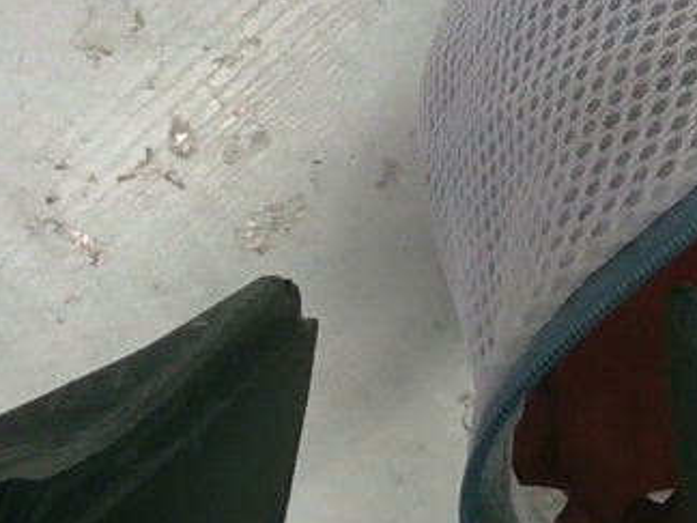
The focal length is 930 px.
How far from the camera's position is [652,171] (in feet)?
0.42

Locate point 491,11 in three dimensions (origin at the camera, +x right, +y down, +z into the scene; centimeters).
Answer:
(2.7, -4.7, 17.1)

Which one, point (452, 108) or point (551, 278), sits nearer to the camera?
point (551, 278)

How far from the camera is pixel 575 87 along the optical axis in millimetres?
147

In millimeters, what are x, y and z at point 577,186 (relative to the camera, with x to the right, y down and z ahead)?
(35, -12, 140)

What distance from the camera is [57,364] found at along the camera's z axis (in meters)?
0.27

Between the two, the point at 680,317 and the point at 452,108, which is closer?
the point at 680,317

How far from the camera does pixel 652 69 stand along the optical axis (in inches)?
5.41

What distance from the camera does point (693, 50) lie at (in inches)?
5.28

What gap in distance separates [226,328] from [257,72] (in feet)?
0.47

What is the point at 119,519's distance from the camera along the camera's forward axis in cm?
8.9

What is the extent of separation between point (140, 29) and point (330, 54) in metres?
0.05

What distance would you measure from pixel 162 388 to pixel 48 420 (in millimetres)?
12

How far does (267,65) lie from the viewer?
25.3 centimetres

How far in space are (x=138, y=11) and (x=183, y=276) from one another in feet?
0.23

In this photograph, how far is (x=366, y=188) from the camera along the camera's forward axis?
259 mm

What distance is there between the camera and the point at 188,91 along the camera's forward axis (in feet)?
0.84

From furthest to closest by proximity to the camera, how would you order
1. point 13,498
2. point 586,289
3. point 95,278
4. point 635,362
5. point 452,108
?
point 95,278 > point 635,362 > point 452,108 > point 586,289 > point 13,498

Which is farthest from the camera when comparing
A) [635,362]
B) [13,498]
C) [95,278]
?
[95,278]

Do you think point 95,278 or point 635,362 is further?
point 95,278

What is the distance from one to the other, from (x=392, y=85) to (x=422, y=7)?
0.02 meters

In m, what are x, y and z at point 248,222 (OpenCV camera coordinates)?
(-0.026, -0.011, 0.262)

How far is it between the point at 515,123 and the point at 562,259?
3.1cm
